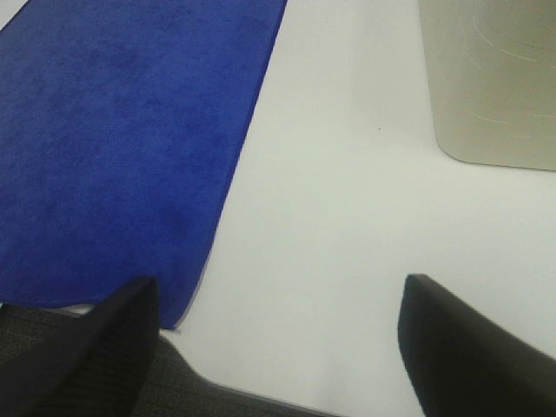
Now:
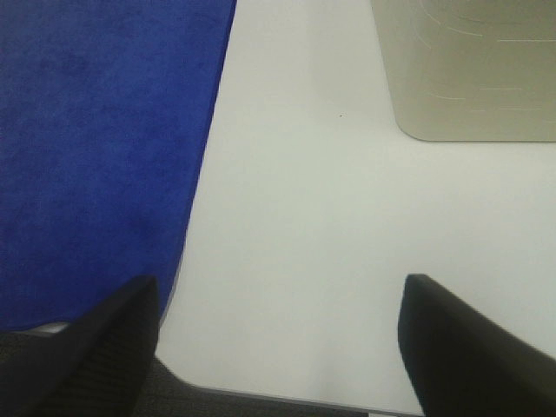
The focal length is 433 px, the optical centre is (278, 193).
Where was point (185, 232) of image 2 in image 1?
[215, 229]
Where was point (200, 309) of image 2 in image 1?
[222, 307]
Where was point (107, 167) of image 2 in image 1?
[146, 159]
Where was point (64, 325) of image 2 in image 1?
[91, 308]
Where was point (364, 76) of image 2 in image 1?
[406, 91]
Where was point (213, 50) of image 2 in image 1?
[258, 54]
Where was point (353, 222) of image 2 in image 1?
[382, 237]
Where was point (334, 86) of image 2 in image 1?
[375, 99]
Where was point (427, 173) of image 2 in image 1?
[463, 195]
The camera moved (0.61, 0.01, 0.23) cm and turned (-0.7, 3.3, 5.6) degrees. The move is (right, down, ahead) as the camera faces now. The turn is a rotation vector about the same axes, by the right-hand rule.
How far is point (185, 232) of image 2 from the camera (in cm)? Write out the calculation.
Same point in image 1: (215, 229)
Lens distortion: small
With the camera's turn undone = (215, 229) rotated by (0.7, -3.3, -5.6) degrees = (193, 231)
Parallax in x = 193 - 185 = 8 px, too small to triangulate
Depth by eye ~ 39.0 cm
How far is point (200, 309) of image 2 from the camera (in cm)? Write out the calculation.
Same point in image 1: (222, 307)
Lens distortion: small
With the camera's turn undone = (222, 307) rotated by (0.7, -3.3, -5.6) degrees = (208, 308)
Parallax in x = 208 - 200 = 8 px, too small to triangulate
Depth by eye ~ 34.9 cm
